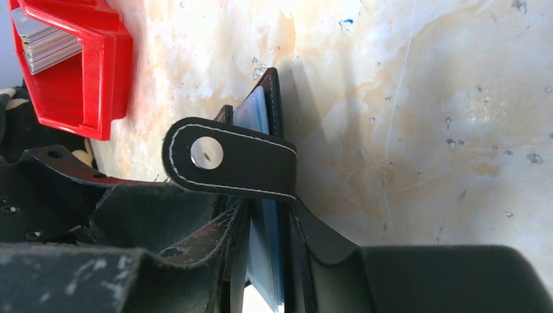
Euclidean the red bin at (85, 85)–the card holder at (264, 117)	23 cm.
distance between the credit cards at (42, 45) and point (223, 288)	37 cm.
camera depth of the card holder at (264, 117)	13 cm.
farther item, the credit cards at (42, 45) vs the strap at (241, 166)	The credit cards.
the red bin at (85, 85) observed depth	27 cm.
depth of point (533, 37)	8 cm.
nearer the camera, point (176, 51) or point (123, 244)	Point (123, 244).
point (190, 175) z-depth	9 cm.
